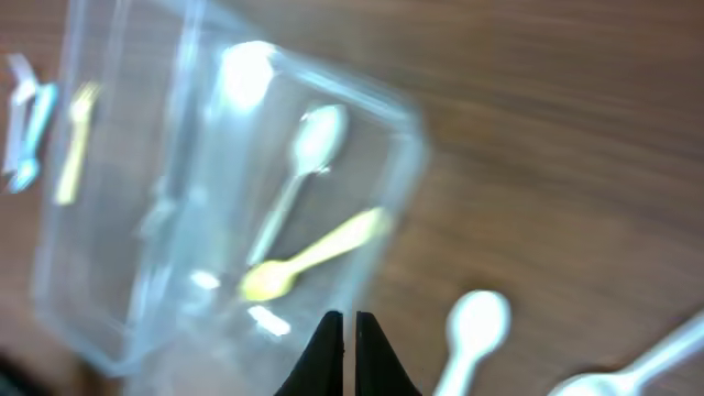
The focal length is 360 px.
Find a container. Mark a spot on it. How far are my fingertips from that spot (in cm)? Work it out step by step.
Where the fingertips would meet: at (348, 328), depth ≈ 9.5 cm
Container: at (211, 94), depth ≈ 35.5 cm
Ahead = object depth - fingertip depth = 35.5 - 9.5 = 26.0 cm
Right of the fingertips ≈ -13.7 cm
Down from the fingertips ≈ -13.8 cm
Straight-line distance = sqrt(ahead^2 + right^2 + down^2) = sqrt(26.0^2 + (-13.7)^2 + (-13.8)^2) = 32.5 cm
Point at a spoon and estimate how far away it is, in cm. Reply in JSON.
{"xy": [480, 314], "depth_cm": 26.2}
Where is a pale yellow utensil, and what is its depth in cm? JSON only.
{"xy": [267, 282], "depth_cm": 33.6}
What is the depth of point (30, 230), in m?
0.49
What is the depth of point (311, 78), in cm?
31.3
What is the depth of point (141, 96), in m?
0.39
